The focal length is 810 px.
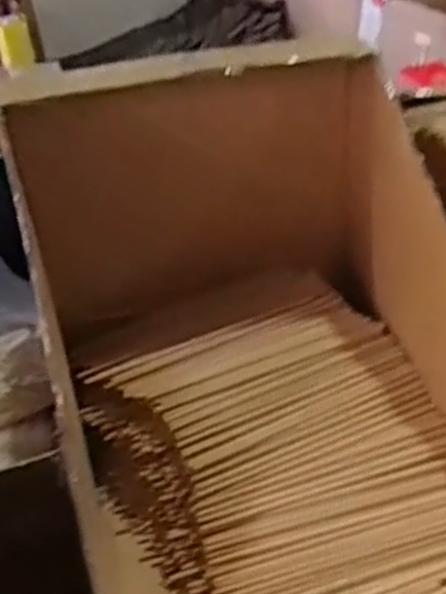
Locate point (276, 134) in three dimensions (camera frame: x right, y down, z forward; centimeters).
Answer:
(5.1, -14.7, 77.4)

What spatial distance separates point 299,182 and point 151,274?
16.9 centimetres

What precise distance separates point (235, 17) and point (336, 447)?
143.0 centimetres

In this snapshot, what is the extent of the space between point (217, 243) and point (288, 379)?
17.1 centimetres

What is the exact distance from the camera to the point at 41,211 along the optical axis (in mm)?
719

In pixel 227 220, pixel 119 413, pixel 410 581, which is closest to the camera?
pixel 410 581

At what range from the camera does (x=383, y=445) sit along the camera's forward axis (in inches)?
26.35

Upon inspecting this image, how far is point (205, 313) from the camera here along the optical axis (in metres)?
0.821

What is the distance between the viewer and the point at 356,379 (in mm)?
721

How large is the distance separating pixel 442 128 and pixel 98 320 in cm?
36.1

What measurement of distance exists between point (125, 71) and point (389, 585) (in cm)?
47.8

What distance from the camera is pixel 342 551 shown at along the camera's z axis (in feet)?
1.977

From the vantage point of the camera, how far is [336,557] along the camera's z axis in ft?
1.965

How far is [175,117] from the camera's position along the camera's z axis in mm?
736

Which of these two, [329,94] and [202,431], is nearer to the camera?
[202,431]

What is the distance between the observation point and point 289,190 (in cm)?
80.5

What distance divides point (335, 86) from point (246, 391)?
0.288 meters

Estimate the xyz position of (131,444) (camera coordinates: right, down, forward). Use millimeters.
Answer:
(-82, 132, 715)

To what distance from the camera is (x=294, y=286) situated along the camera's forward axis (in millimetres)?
807

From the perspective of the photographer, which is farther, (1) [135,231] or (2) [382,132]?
(1) [135,231]

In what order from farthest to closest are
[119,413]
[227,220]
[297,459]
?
[227,220] > [119,413] > [297,459]

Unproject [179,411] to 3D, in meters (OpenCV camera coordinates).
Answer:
(-0.037, 0.099, 0.690)

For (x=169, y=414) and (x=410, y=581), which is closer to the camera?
(x=410, y=581)
